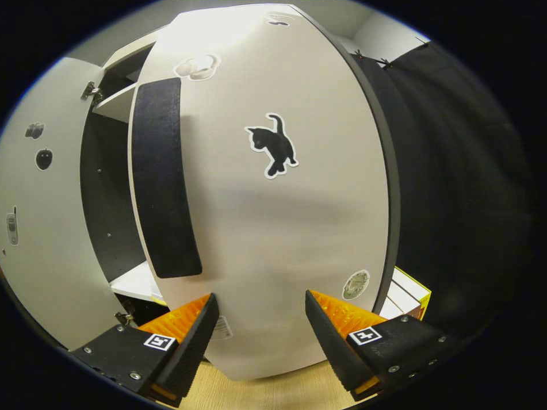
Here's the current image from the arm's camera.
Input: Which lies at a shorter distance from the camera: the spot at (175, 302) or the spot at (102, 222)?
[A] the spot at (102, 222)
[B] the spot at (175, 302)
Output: B
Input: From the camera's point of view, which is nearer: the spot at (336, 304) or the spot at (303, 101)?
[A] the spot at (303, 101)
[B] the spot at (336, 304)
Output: B
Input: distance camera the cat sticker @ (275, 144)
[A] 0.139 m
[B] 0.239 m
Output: A
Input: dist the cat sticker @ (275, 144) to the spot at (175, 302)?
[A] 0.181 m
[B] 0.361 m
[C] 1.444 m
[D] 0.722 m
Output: A
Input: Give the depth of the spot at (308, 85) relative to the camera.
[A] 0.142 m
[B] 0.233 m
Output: A
